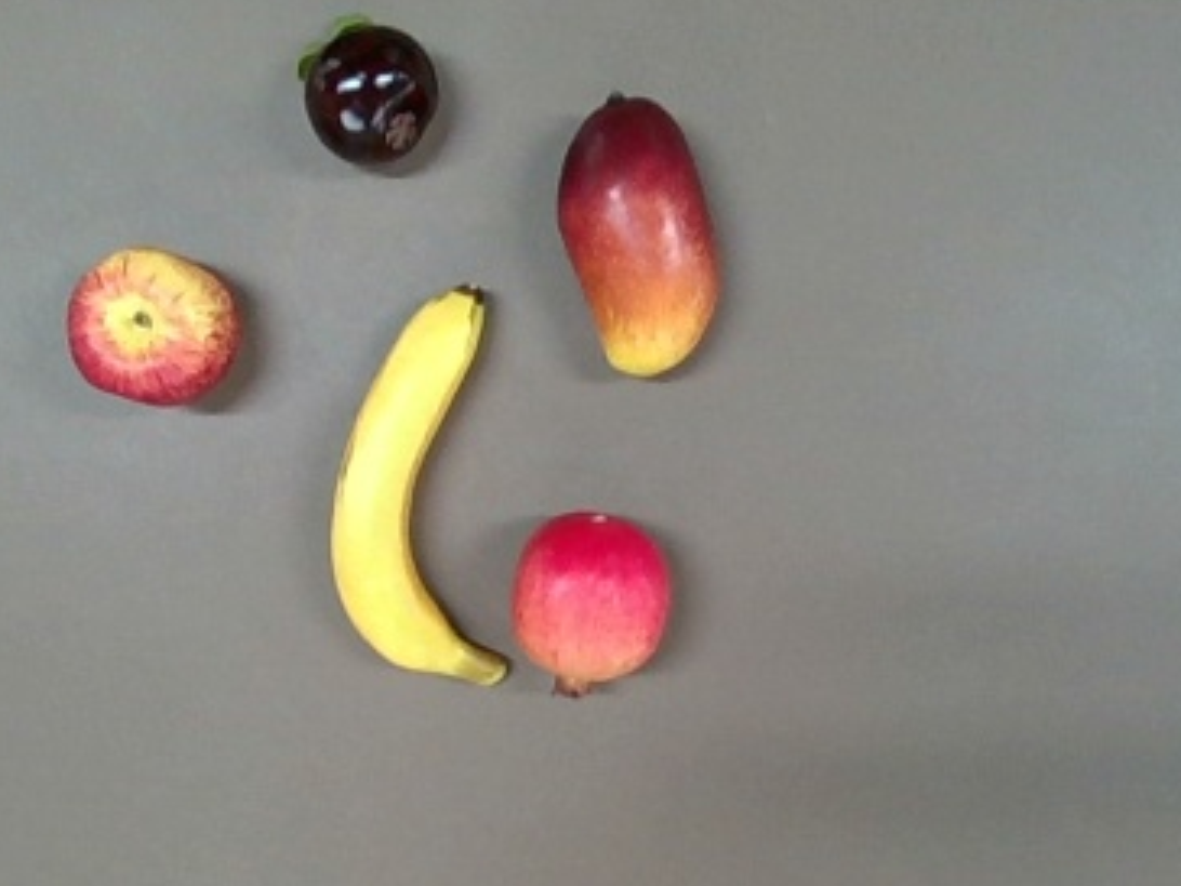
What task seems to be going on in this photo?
Picking or sorting fruit

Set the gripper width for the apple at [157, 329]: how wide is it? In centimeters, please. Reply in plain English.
The real width of the apple at [157, 329] is roughly 7.5 cm.

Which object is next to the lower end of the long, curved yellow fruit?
The round pinkish-red fruit is next to the lower end of the banana.

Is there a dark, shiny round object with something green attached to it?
Yes, there is a dark, shiny round object with a green part at its top.

